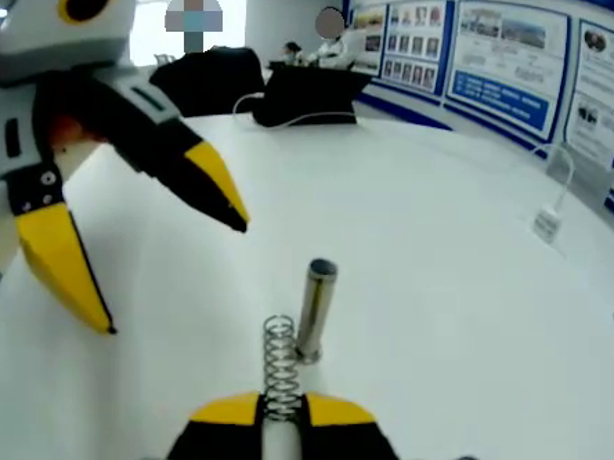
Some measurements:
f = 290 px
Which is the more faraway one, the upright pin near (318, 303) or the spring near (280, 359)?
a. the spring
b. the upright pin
a
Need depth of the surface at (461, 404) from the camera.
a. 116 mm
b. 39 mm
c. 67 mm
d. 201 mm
a
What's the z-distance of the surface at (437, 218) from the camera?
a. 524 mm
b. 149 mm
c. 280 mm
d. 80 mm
c
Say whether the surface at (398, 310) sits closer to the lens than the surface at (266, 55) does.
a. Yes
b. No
a
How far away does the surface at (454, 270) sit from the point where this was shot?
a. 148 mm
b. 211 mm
b
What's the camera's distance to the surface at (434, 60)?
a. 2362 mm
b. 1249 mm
a
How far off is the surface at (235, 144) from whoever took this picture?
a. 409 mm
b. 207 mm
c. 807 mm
a
